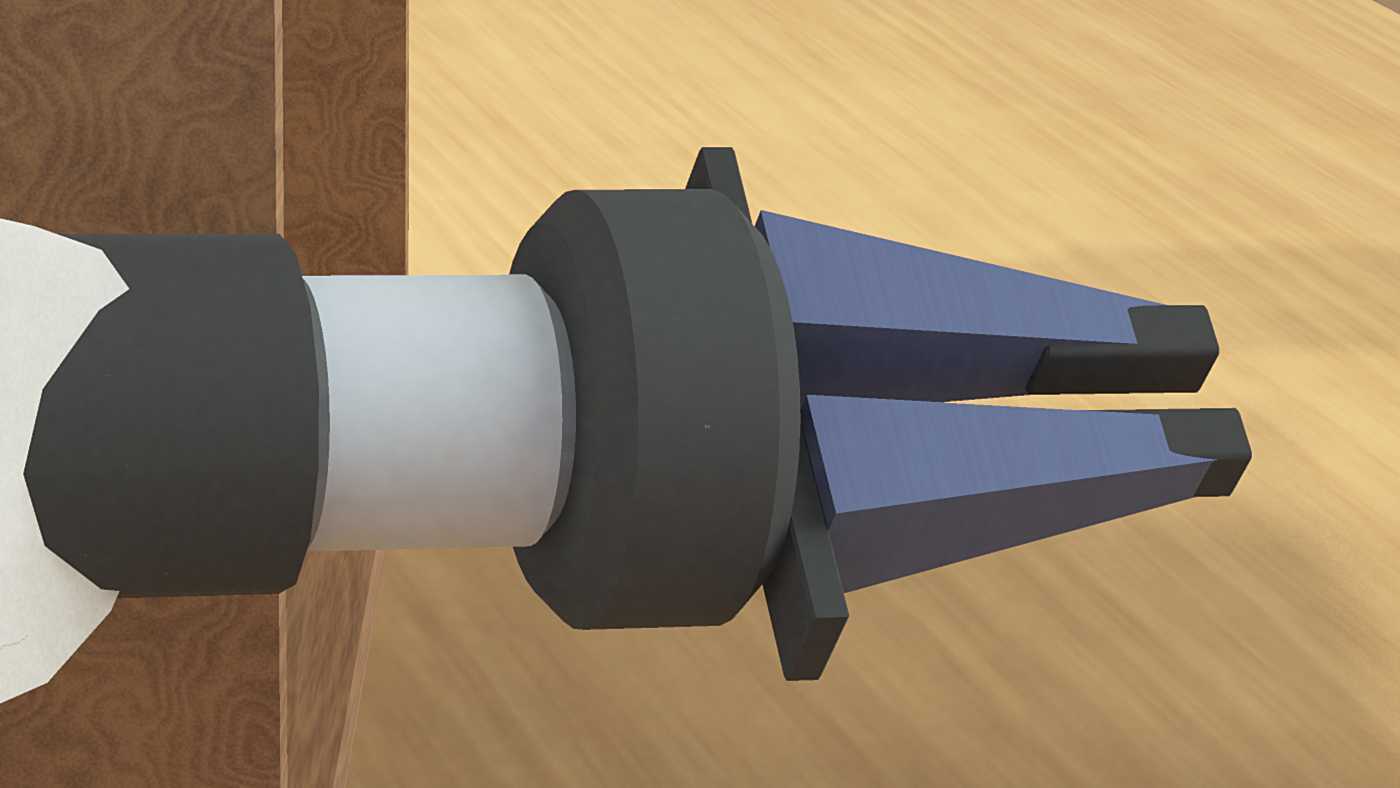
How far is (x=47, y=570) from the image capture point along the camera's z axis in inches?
26.72

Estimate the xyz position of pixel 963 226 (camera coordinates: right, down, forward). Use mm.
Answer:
(78, -50, 1399)

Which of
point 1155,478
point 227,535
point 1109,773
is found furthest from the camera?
point 1109,773

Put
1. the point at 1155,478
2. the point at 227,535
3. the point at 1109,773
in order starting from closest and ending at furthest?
1. the point at 227,535
2. the point at 1155,478
3. the point at 1109,773

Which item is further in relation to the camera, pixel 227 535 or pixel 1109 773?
pixel 1109 773

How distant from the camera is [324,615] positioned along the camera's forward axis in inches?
40.55

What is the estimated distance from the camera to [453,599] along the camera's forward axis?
42.68 inches

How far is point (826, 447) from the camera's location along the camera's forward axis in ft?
2.34

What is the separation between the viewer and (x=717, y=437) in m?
0.69

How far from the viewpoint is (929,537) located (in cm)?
72.4

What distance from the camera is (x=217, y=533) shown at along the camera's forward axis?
2.244 ft

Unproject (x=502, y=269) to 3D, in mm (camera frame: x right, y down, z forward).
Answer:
(-56, -36, 1345)

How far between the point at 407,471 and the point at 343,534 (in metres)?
0.01

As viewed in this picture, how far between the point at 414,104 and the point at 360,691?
528 millimetres

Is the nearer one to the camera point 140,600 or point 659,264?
point 659,264

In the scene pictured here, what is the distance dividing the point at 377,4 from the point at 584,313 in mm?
464

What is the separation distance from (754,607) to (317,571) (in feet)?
0.34

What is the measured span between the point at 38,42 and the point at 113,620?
0.324 ft

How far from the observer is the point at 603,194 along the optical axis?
0.71 meters

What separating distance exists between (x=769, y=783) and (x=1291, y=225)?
18.64 inches

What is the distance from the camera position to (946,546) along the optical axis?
0.73 m

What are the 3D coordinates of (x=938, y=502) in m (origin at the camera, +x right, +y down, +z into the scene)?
(0.036, 0.016, 0.716)
